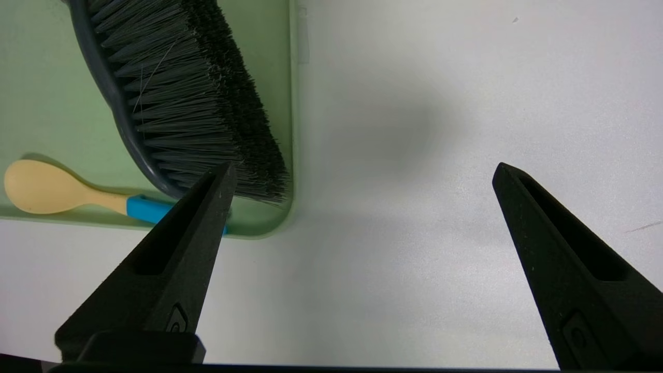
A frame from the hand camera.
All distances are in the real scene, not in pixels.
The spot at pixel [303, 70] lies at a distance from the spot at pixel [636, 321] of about 19cm.
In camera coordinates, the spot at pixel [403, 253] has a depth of 22cm.
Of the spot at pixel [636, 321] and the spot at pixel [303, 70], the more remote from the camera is the spot at pixel [303, 70].
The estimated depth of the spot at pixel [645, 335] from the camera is 6cm.
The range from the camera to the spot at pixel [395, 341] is 23cm.
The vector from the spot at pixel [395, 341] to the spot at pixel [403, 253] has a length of 6cm.
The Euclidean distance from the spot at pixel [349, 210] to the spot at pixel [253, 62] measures 11cm.
